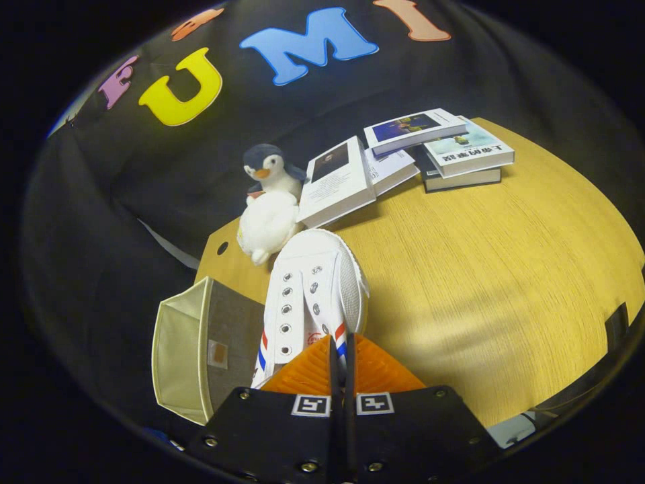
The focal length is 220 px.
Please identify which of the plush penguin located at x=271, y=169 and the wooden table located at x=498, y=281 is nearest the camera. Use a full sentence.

Between the plush penguin located at x=271, y=169 and the wooden table located at x=498, y=281, the one more in the foreground is the wooden table.

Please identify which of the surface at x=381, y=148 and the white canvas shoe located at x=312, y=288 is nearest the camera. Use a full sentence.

Between the surface at x=381, y=148 and the white canvas shoe located at x=312, y=288, the one more in the foreground is the white canvas shoe located at x=312, y=288.

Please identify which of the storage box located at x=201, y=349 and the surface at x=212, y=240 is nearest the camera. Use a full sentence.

Between the storage box located at x=201, y=349 and the surface at x=212, y=240, the one more in the foreground is the storage box located at x=201, y=349.

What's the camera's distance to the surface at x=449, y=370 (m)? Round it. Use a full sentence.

Relative to the camera, the surface at x=449, y=370 sits at a depth of 0.21 m.

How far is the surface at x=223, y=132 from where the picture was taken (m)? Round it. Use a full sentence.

Seen from the camera, the surface at x=223, y=132 lies at a depth of 0.61 m.

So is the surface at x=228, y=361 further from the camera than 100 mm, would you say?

yep

